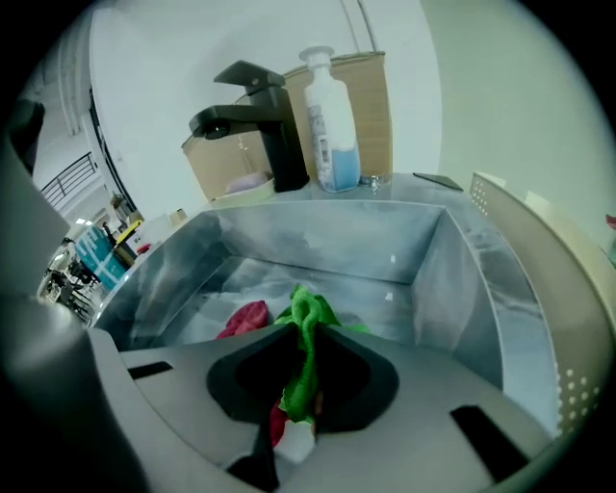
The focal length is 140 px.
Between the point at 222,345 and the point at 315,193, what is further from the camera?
the point at 315,193

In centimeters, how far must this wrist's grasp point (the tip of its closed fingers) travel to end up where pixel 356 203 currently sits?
12.4

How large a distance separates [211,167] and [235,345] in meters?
0.505

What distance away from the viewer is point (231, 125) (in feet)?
0.318

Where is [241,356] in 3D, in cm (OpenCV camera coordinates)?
(-3.2, 5.1, 5.6)

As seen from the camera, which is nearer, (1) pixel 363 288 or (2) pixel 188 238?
(1) pixel 363 288

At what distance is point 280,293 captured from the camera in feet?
0.782

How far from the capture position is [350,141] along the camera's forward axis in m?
0.126

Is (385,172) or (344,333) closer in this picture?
(344,333)

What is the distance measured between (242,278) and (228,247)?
0.102m

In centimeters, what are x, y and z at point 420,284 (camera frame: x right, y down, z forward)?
(14.6, 4.7, 16.0)

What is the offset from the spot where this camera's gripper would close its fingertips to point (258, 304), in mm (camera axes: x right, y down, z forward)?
(-70, 33, 103)

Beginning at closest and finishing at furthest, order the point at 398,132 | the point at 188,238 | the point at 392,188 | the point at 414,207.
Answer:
the point at 414,207 < the point at 392,188 < the point at 398,132 < the point at 188,238

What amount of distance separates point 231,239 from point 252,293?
0.134 metres

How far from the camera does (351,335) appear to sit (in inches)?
3.18

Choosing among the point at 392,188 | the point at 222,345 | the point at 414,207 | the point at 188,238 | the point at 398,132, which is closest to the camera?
the point at 222,345

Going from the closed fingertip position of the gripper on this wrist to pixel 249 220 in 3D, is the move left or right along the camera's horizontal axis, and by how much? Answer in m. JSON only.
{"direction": "left", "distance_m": 0.093}

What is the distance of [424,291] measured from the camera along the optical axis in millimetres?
142

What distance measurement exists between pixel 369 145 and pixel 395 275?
21.5 cm

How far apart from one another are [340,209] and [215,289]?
11.39 inches

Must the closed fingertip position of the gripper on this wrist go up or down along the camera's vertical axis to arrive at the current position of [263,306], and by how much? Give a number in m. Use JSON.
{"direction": "down", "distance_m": 0.035}

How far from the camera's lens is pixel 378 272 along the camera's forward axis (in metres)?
0.202

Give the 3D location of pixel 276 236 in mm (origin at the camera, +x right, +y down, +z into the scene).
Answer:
(-52, -20, 235)

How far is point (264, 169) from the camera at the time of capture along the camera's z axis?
1.023 feet

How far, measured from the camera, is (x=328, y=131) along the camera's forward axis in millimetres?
122

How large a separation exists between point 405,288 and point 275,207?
0.226 metres

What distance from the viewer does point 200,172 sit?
403 millimetres
